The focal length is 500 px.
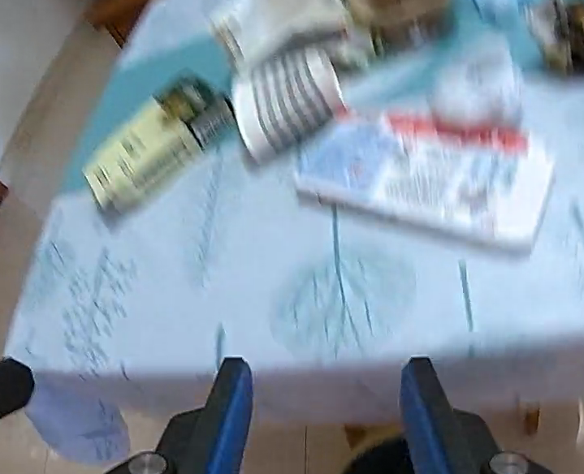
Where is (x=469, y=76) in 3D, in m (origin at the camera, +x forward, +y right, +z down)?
(0.320, 0.123, -0.113)

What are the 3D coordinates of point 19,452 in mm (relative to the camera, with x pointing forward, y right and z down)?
(1219, -823, 633)

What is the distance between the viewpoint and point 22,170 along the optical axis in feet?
6.972

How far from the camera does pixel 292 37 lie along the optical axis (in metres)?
0.478

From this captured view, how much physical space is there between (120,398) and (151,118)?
277mm

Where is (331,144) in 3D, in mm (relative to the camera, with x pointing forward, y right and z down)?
(382, 31, -72)

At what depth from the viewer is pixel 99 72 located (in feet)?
7.623

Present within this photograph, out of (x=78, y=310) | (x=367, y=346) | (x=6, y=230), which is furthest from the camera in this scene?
(x=6, y=230)

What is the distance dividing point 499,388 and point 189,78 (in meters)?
0.414

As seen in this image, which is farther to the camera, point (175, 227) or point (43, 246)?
point (43, 246)

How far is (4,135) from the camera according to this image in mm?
2199

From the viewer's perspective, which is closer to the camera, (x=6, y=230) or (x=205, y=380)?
(x=205, y=380)

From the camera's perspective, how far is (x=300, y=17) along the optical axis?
47.8 cm

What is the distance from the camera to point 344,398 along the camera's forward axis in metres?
0.337

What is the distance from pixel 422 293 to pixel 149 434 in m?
0.998

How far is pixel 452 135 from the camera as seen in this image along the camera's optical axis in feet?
1.100

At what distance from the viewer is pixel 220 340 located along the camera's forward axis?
0.341 meters

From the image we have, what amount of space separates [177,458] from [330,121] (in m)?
0.345

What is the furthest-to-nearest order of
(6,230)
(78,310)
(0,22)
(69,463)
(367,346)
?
1. (0,22)
2. (6,230)
3. (69,463)
4. (78,310)
5. (367,346)

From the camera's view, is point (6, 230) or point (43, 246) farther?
point (6, 230)

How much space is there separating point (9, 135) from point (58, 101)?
31.9 centimetres

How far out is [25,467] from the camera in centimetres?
118.0

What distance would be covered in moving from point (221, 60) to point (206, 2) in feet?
0.638
